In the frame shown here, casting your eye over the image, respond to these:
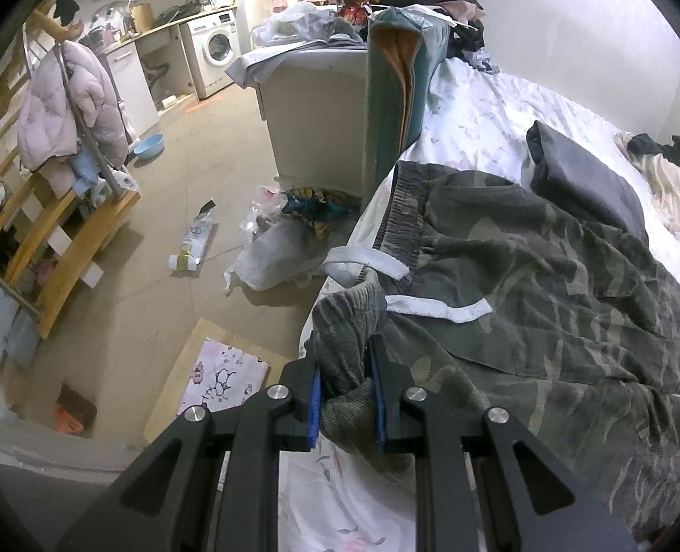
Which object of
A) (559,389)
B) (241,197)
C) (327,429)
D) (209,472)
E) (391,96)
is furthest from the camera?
(241,197)

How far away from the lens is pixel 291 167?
2.622 ft

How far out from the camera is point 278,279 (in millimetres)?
760

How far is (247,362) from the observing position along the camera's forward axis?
0.54m

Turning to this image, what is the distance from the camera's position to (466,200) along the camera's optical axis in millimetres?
270

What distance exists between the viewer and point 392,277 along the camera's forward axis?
218 millimetres

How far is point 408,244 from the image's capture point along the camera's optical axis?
0.25m

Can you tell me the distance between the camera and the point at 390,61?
10.15 inches

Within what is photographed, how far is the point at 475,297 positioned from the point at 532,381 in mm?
95

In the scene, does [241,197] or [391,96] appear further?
[241,197]

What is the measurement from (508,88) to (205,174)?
1374mm

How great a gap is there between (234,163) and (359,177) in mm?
772

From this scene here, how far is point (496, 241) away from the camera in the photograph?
0.796 feet

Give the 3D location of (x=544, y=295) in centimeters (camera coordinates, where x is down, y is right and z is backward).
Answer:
(2.2, 22.1, -23.3)

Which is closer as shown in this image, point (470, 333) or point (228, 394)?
point (470, 333)

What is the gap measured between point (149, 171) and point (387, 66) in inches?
61.98

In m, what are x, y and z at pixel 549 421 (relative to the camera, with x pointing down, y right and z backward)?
(0.125, 0.177, -0.154)

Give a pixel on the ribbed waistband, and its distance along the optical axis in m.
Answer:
(398, 214), 0.274 m
